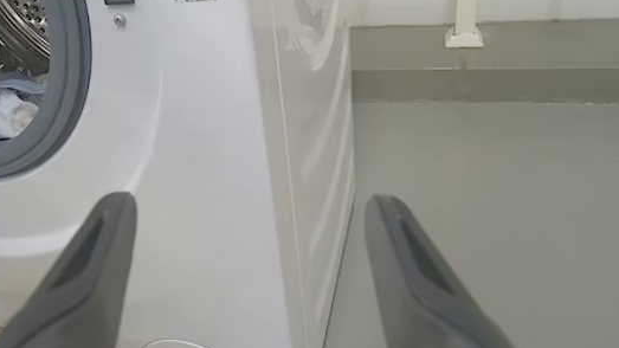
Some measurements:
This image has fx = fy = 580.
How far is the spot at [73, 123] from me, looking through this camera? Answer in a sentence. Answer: From where the picture was taken, the spot at [73, 123] is about 46.4 cm away.
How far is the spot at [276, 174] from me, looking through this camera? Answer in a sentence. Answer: From where the picture was taken, the spot at [276, 174] is about 45.4 cm away.
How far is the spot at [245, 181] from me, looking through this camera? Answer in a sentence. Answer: From where the picture was taken, the spot at [245, 181] is about 43.7 cm away.
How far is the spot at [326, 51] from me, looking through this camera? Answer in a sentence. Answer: From where the picture was taken, the spot at [326, 51] is about 65.6 cm away.
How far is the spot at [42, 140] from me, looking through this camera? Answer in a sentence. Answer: From where the picture was taken, the spot at [42, 140] is about 47.7 cm away.
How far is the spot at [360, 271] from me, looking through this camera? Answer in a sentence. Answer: From where the picture was taken, the spot at [360, 271] is about 82.8 cm away.
